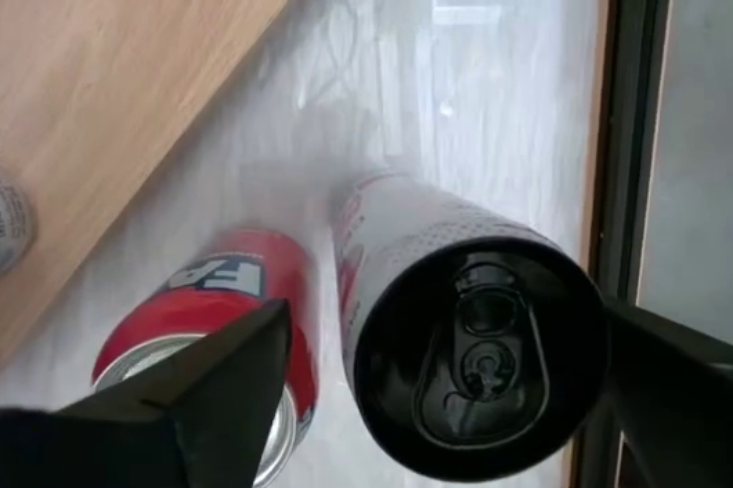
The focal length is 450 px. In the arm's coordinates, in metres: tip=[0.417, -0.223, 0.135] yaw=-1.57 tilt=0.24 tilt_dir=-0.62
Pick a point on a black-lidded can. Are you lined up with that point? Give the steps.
Black-lidded can: at (475, 333)
Going straight down, the gripper lands at: (436, 324)
Offset right in the picture ≈ 0.004 m
Offset up in the picture ≈ 0.003 m
Picture right, in the arm's axes = (cos(yaw), sin(yaw)) = (cos(-1.57), sin(-1.57)) = (0.001, -1.000)
Picture up, in the arm's axes = (-sin(yaw), cos(yaw)) = (1.000, 0.001)
Move = offset right * picture right + offset up * picture up = 0.004 * (0.001, -1.000) + 0.003 * (1.000, 0.001) = (0.003, -0.004) m
Goal = tip + move = (0.417, -0.223) + (0.003, -0.004) = (0.420, -0.227) m
Length of the move = sqrt(0.003^2 + (-0.004)^2) = 0.005 m
Lined up (within 0.02 m)? 0.005 < 0.02, so yes
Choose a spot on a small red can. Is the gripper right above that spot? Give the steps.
Small red can: at (253, 267)
Going straight down, the gripper lands at: (436, 324)
Offset right in the picture ≈ -0.052 m
Offset up in the picture ≈ 0.002 m
Picture right, in the arm's axes = (cos(yaw), sin(yaw)) = (cos(-1.57), sin(-1.57)) = (0.001, -1.000)
Picture up, in the arm's axes = (-sin(yaw), cos(yaw)) = (1.000, 0.001)
Move = offset right * picture right + offset up * picture up = -0.052 * (0.001, -1.000) + 0.002 * (1.000, 0.001) = (0.002, 0.052) m
Goal = tip + move = (0.417, -0.223) + (0.002, 0.052) = (0.419, -0.171) m
Length of the move = sqrt(0.002^2 + 0.052^2) = 0.052 m
Lined up (within 0.02 m)? 0.052 >= 0.02, so no
